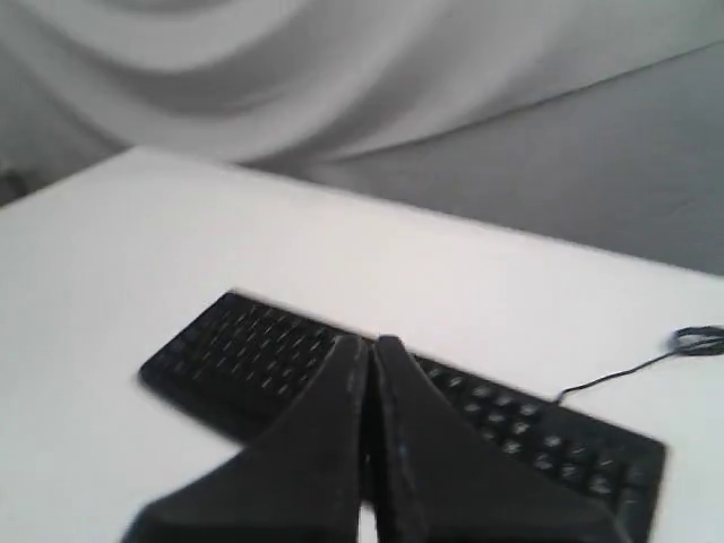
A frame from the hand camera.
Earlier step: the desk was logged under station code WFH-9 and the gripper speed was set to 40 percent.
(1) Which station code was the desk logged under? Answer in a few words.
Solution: Station code WFH-9
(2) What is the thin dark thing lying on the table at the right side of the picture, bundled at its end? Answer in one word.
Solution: Cable
(3) camera to the surface at <240, 123> distance pls
Solution: approx. 129.4 cm
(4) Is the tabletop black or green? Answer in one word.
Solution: White
(5) distance from camera to the keyboard seen at <243, 351>?
Solution: approx. 54.6 cm
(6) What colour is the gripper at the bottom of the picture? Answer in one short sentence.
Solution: The gripper is black.
